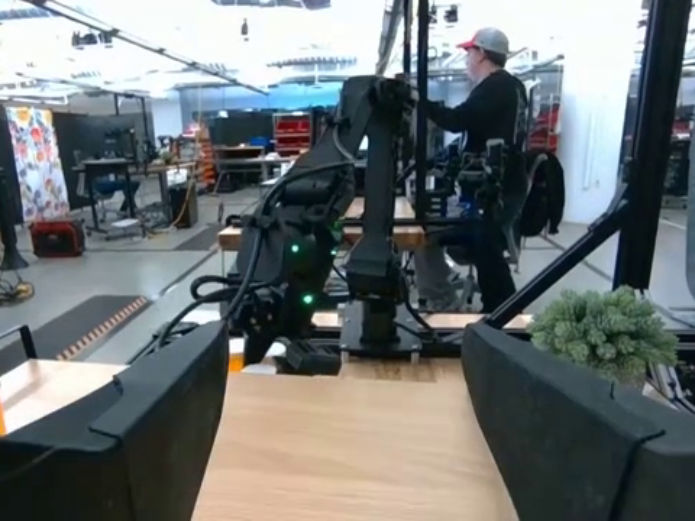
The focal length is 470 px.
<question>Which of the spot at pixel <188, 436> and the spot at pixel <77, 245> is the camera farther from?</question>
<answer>spot at pixel <77, 245></answer>
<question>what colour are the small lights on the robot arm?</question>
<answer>Green</answer>
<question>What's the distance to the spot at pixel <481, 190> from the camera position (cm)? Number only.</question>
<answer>191</answer>
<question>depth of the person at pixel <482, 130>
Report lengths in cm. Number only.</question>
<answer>202</answer>
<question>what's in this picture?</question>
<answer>A wooden work surface seen between two dark gripper fingers, with a black robot arm, a leafy plant and someone in a cap in a large open workshop behind it.</answer>
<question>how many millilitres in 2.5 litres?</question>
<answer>2.5 litres is 2,500 millilitres.</answer>
